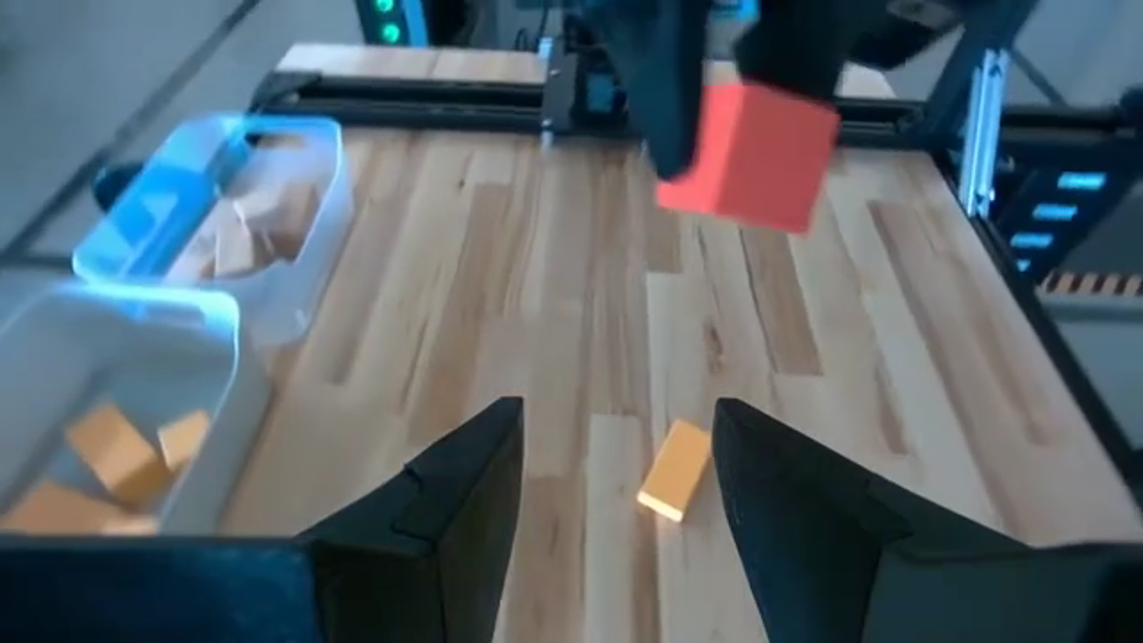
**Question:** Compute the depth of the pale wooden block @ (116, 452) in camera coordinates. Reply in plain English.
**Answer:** The pale wooden block @ (116, 452) appears at a camera distance of 35.0 cm.

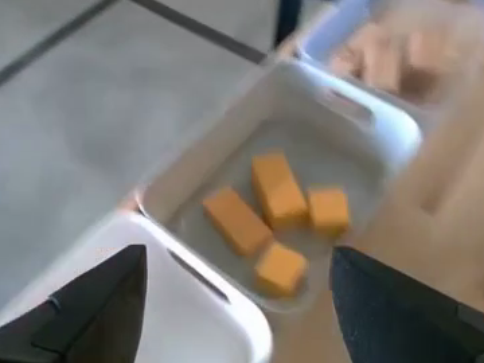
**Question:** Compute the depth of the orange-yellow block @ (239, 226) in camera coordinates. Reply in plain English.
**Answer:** The orange-yellow block @ (239, 226) appears at a camera distance of 36.1 cm.

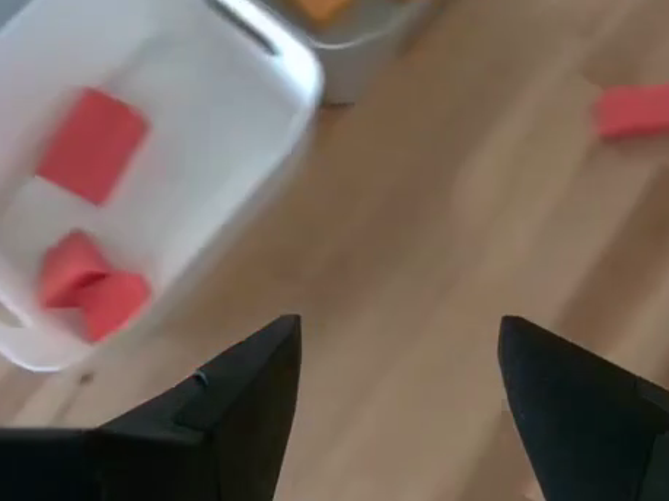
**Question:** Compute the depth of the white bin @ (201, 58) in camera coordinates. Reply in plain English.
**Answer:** The white bin @ (201, 58) appears at a camera distance of 30.7 cm.

